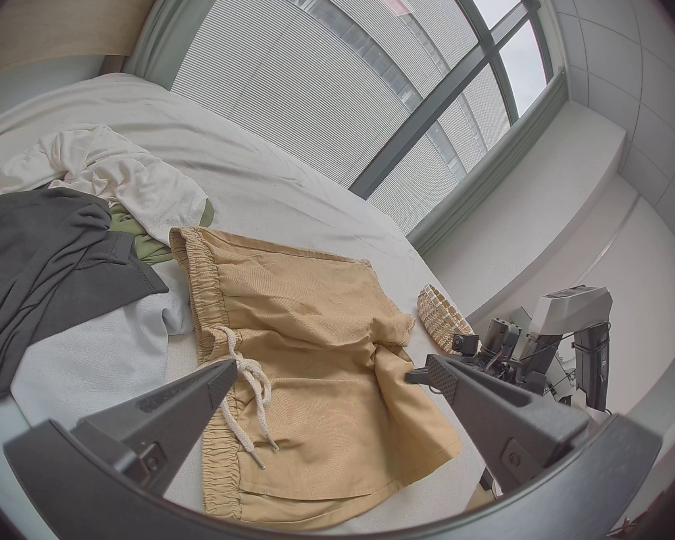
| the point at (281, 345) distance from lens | 22.1 cm. |
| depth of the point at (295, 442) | 16.6 cm. |
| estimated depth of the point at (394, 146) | 126.3 cm. |
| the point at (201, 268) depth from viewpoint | 18.7 cm. |
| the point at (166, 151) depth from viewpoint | 30.7 cm. |
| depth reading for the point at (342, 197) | 98.9 cm. |
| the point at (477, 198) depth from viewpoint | 171.7 cm. |
